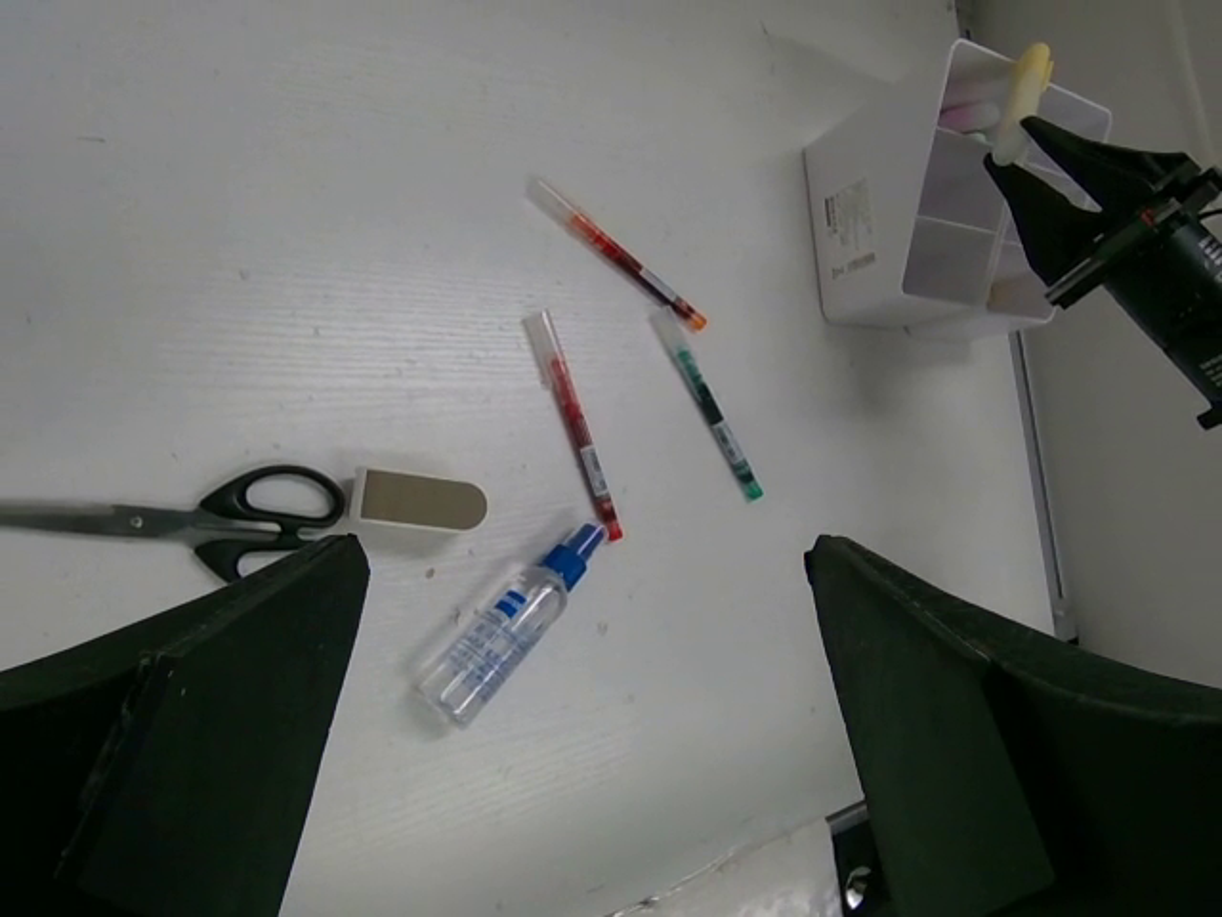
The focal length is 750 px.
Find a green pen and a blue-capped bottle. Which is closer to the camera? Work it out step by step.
Green pen: pixel (669, 329), depth ~ 48.7 cm
Blue-capped bottle: pixel (472, 669), depth ~ 36.8 cm
Depths: 36.8 < 48.7
Closer to the camera: blue-capped bottle
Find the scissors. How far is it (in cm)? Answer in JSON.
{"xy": [249, 530], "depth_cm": 34.4}
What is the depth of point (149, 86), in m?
0.35
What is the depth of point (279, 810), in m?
0.11
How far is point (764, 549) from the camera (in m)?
0.51
